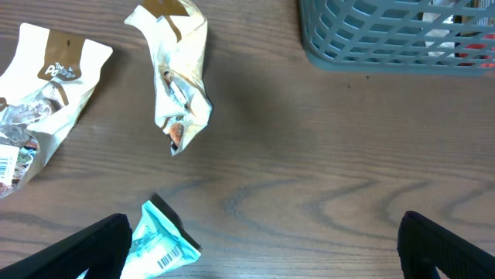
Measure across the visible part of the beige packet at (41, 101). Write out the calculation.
True size ≈ 20.6 cm
Edges: (3, 197), (68, 34)
Apparent size = √((68 - 3)² + (197 - 34)²) = 175 px
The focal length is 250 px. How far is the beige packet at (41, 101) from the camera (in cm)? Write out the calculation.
Depth = focal length × true size / apparent size = 250 × 20.6 / 175 = 29.4 cm
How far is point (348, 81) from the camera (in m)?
0.385
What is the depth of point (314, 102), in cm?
36.9
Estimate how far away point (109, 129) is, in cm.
32.3
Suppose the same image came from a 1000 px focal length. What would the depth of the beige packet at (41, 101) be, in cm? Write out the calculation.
Depth = focal length × true size / apparent size = 1000 × 20.6 / 175 = 117.7 cm
